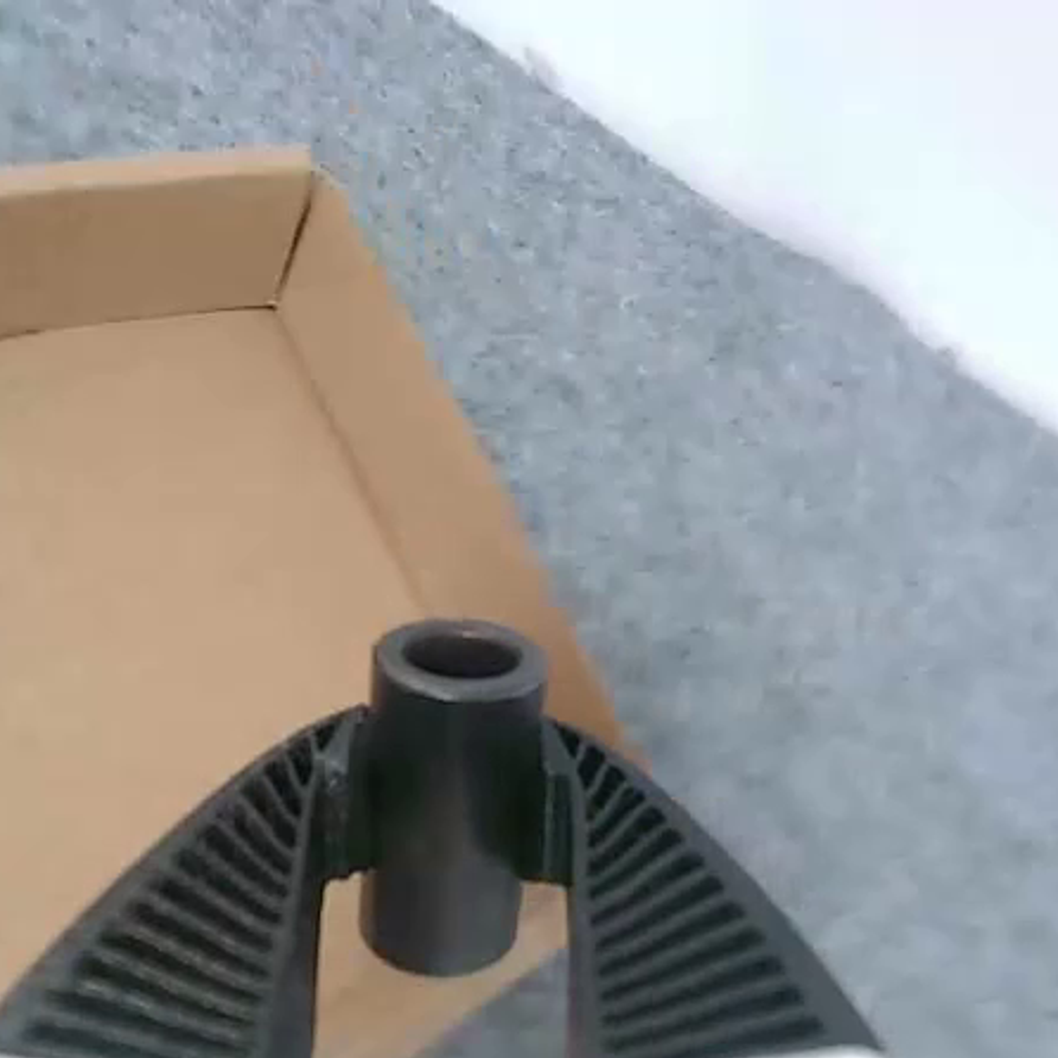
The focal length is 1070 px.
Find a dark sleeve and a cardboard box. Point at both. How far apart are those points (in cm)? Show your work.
Dark sleeve: pixel (449, 810), depth ≈ 11.0 cm
Cardboard box: pixel (29, 546), depth ≈ 20.3 cm
Gap across the image ≈ 9.1 cm
Depth gap = 20.3 - 11.0 = 9.3 cm
Straight-line distance = √(gap across the image² + depth gap²) = √(9.1² + 9.3²) = 13.0 cm
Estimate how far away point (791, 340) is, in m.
0.33
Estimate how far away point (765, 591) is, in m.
0.28
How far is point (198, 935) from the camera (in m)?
0.09
